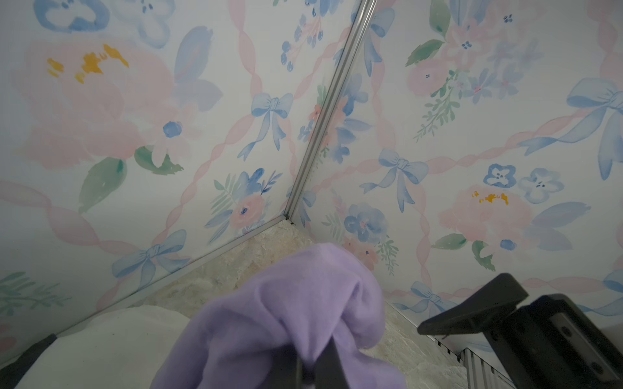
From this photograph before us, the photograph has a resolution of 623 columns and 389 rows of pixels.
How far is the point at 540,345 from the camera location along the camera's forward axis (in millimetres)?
162

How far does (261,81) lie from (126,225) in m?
0.366

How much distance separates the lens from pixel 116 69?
273 mm

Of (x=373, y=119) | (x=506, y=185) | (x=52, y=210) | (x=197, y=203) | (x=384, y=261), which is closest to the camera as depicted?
(x=52, y=210)

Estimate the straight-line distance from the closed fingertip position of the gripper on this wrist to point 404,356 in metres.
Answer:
0.646

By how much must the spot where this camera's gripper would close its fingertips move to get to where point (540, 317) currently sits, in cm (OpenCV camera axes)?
(17.7, 3.2, 6.9)

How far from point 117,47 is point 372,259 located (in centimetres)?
78.6

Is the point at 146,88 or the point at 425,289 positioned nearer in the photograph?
the point at 146,88

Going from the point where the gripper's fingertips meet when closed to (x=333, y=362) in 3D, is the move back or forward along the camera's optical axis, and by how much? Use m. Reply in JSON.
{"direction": "back", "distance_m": 0.028}

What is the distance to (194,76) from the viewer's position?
13.83 inches

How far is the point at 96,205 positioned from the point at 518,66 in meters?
0.841

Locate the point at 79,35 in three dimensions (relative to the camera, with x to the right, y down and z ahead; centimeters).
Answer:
(-24.5, -16.6, 23.5)

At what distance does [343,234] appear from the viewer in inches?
32.21

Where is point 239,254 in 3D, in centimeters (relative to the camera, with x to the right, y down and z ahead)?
(-19.5, 15.2, 63.1)

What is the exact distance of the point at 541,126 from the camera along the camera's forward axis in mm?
475

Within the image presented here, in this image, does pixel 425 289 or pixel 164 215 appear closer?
pixel 164 215

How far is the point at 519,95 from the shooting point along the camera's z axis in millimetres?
482

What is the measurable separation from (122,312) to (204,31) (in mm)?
443

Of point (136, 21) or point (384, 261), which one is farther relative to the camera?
point (384, 261)

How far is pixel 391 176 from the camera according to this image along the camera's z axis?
67.3 cm

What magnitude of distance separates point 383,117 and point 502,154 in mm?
298

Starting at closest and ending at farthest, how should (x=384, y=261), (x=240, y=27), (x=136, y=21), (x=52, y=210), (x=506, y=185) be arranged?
(x=136, y=21), (x=52, y=210), (x=240, y=27), (x=506, y=185), (x=384, y=261)

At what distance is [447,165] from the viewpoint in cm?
58.6

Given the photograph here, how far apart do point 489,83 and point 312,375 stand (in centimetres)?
67.7

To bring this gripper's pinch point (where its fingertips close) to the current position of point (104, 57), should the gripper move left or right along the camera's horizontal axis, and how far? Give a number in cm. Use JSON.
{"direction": "left", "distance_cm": 24.0}

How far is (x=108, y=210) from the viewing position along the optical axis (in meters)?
0.348

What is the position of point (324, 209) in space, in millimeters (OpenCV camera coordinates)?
(70, 38, 836)
